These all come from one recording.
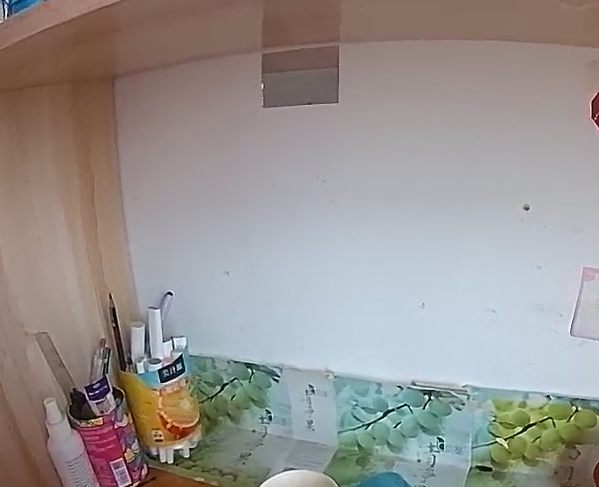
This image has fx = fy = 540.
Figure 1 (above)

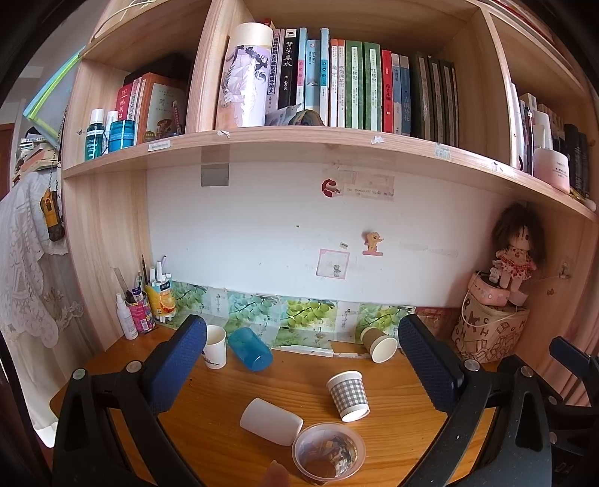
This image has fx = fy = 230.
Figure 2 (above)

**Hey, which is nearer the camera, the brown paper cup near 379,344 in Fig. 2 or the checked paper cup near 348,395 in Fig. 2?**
The checked paper cup

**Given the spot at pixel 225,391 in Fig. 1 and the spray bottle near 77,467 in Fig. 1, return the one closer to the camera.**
The spray bottle near 77,467 in Fig. 1

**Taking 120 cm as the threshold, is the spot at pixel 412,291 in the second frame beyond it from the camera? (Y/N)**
N

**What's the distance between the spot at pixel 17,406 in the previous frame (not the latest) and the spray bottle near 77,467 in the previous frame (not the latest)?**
9.2 cm

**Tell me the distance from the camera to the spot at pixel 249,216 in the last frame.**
55.4 cm

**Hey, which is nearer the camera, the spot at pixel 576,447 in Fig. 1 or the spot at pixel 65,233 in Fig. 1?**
The spot at pixel 576,447 in Fig. 1

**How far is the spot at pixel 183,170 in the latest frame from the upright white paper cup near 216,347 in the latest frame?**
45.2 cm

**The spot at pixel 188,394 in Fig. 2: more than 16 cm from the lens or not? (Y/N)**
Y

